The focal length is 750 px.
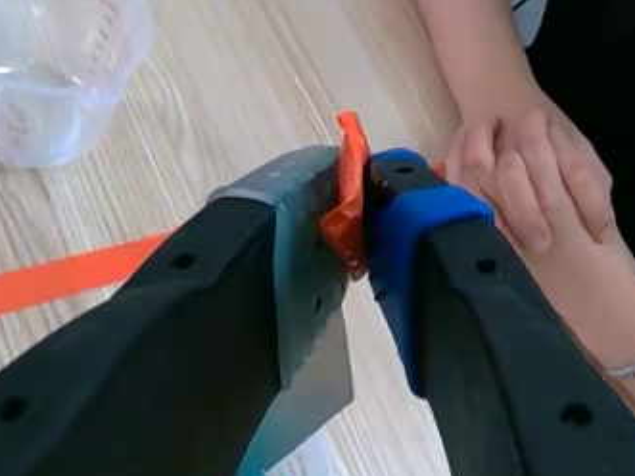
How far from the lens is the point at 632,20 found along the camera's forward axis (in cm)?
55.3

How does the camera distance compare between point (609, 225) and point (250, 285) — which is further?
point (609, 225)

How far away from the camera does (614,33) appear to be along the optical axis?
569mm

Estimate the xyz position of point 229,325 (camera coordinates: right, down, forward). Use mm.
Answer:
(-10, 10, 95)

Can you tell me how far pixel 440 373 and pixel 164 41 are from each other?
0.43m

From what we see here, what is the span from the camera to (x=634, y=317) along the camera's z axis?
0.47 m

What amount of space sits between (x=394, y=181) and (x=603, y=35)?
0.54m

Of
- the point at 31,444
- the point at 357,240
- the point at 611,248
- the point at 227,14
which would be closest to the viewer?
the point at 31,444

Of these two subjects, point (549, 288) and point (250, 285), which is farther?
point (549, 288)

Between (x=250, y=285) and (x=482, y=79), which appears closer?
(x=250, y=285)

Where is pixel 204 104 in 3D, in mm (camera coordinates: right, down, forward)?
(-69, -83, 475)

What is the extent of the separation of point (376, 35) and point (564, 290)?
23.9 centimetres

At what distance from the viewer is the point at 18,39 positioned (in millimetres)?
430

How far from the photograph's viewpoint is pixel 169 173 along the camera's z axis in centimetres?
44.5

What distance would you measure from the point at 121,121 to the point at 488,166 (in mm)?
220

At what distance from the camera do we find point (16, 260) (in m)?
0.39

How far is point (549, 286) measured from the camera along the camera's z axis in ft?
1.58

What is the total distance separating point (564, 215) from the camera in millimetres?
454

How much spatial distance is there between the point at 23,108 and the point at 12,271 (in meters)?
0.08

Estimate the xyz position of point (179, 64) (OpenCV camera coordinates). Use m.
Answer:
(-0.086, -0.110, 0.481)

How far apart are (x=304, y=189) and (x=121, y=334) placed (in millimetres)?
43

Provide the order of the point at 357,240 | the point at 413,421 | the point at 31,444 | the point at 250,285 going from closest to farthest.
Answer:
1. the point at 31,444
2. the point at 250,285
3. the point at 357,240
4. the point at 413,421

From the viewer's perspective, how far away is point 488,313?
0.263ft
